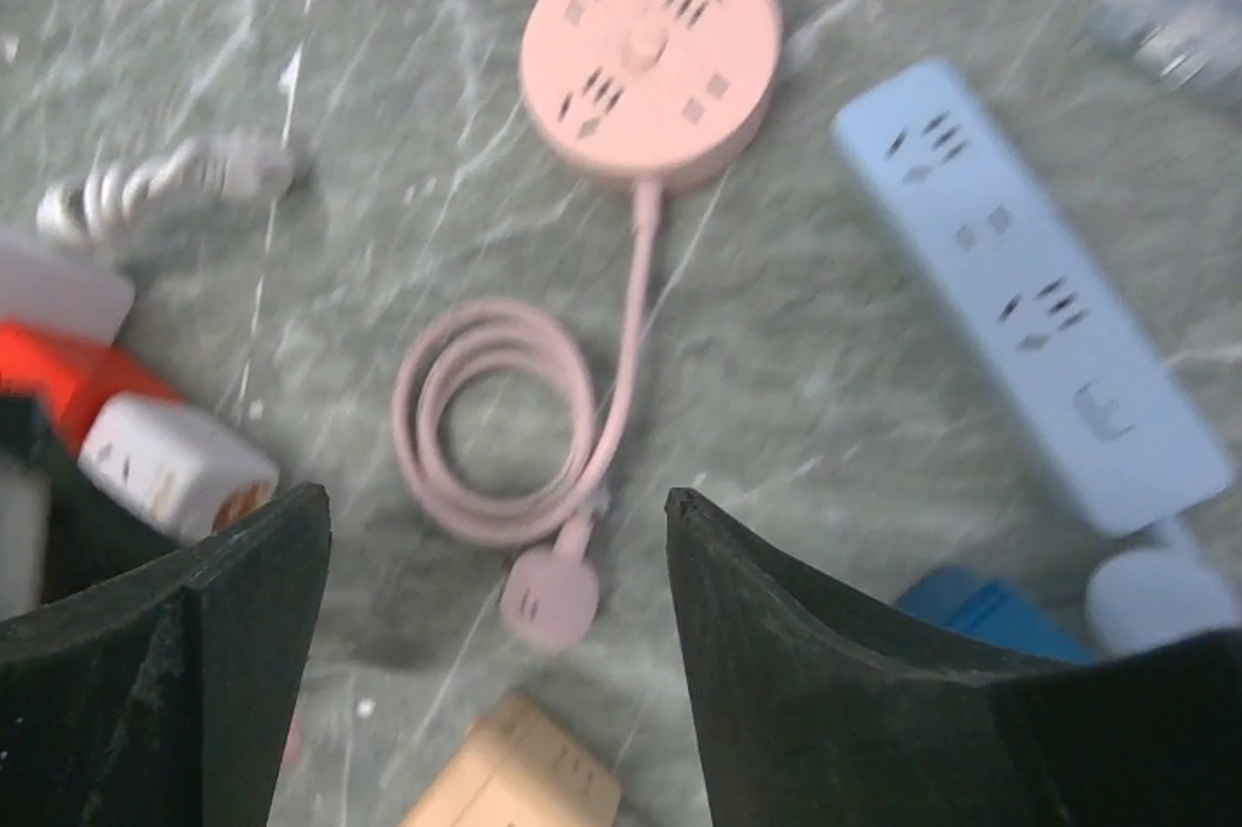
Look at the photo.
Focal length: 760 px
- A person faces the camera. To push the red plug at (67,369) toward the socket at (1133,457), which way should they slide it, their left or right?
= left
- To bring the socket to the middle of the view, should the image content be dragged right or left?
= left
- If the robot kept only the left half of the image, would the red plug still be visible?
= yes
